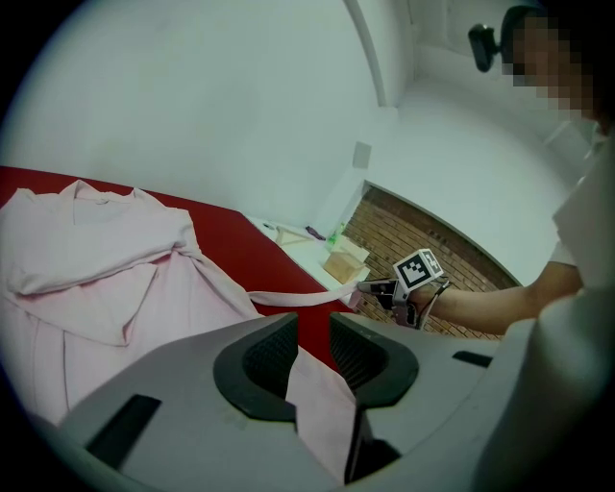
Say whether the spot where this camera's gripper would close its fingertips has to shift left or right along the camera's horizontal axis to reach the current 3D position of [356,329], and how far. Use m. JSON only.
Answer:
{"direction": "right", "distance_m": 0.019}

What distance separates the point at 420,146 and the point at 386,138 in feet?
1.01

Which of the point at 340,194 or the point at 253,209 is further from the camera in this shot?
the point at 340,194

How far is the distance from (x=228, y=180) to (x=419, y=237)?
4.641 ft

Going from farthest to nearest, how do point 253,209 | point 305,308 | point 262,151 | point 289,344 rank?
point 253,209
point 262,151
point 305,308
point 289,344

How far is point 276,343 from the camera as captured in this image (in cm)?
7.0

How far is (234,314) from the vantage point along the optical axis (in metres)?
0.18

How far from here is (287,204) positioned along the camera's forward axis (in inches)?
35.31

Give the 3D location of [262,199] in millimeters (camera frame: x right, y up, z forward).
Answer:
(-253, 235, 738)

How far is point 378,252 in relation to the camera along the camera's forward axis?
4.092 ft

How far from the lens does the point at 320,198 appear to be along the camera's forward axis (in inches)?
44.52

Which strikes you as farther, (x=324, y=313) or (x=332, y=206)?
(x=332, y=206)

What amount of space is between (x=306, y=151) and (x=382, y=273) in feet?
3.76

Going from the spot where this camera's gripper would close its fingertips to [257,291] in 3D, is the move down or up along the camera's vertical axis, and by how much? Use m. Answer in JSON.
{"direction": "down", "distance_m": 0.036}

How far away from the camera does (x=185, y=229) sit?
0.872 feet

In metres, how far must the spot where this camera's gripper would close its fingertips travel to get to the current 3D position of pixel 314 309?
0.23

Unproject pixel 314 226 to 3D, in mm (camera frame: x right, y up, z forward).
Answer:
(40, 149, 1270)

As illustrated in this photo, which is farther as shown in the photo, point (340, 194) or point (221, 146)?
point (340, 194)

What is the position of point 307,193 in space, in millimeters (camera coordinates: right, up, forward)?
(-16, 349, 987)

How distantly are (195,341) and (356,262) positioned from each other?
25.20 inches

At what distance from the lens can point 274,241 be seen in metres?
0.56

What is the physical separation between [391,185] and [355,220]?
1.520 feet

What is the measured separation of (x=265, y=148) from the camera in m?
0.58

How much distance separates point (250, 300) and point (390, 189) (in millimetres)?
1271

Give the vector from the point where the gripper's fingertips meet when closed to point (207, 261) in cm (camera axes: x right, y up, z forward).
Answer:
(-19.9, 1.9, 12.5)

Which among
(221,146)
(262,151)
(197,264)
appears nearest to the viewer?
(197,264)

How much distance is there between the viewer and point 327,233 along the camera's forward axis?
1238mm
